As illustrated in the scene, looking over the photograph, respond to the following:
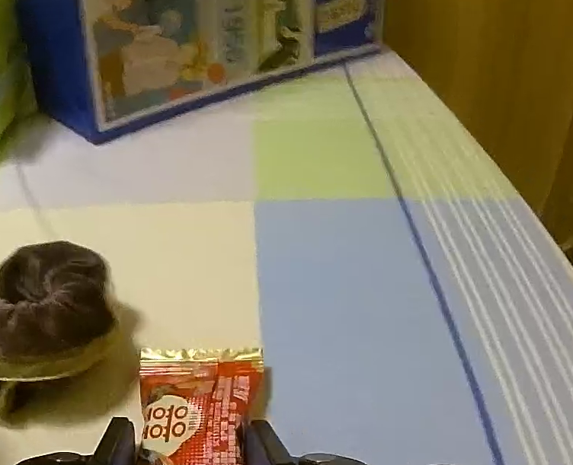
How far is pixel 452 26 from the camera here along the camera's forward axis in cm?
54.8

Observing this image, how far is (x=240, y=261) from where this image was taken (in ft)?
0.813

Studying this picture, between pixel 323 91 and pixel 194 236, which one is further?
pixel 323 91

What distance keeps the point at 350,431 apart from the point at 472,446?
43 mm

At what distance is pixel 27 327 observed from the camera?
6.35 inches

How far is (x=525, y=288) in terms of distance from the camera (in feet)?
0.810

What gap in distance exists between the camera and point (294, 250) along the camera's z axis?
0.843ft

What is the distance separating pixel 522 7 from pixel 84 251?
21.46 inches

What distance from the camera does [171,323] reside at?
0.706 ft

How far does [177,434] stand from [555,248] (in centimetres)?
22.0

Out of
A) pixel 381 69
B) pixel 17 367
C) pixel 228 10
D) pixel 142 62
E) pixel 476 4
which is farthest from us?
pixel 476 4

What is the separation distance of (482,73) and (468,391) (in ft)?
1.555

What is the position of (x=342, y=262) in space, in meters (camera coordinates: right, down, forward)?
(0.025, 0.013, 0.252)

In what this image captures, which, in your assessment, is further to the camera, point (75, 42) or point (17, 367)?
point (75, 42)

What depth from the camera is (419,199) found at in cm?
30.0

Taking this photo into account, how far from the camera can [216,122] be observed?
362 mm

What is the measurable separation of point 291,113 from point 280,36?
68 millimetres

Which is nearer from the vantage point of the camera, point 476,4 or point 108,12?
point 108,12

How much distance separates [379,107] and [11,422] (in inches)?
12.47

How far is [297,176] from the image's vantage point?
31.1 cm

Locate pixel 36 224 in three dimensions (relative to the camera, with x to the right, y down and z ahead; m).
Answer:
(-0.123, -0.006, 0.264)

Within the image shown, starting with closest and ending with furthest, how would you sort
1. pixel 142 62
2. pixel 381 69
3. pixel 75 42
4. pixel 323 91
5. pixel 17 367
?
1. pixel 17 367
2. pixel 75 42
3. pixel 142 62
4. pixel 323 91
5. pixel 381 69

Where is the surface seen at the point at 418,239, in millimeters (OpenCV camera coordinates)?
(64, 2, 270)
